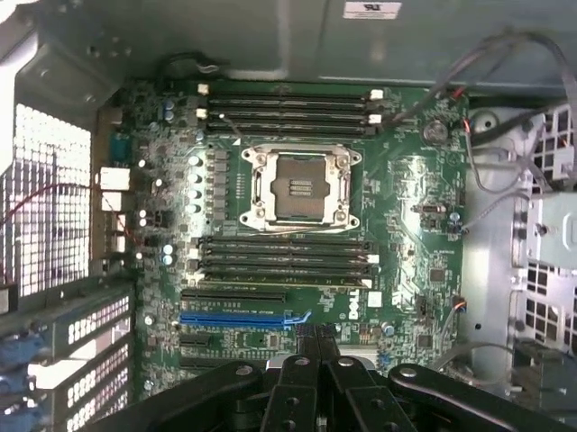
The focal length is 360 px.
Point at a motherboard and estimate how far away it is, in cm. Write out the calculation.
Pixel: (289, 211)
Edge pixels: (139, 239), (459, 230)
Apparent size = √((459 − 139)² + (239 − 230)²) = 320 px
Physical size ≈ 27.5 cm
Depth = focal length × physical size / apparent size = 360 × 27.5 / 320 = 30.9 cm
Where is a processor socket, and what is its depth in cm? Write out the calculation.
Pixel: (301, 182)
Edge pixels: (251, 187), (348, 189)
Apparent size = √((348 − 251)² + (189 − 187)²) = 97 px
Physical size ≈ 8.4 cm
Depth = focal length × physical size / apparent size = 360 × 8.4 / 97 = 31.2 cm
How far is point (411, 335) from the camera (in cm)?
31.3
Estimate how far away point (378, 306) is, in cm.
31.2
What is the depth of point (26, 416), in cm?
19.7
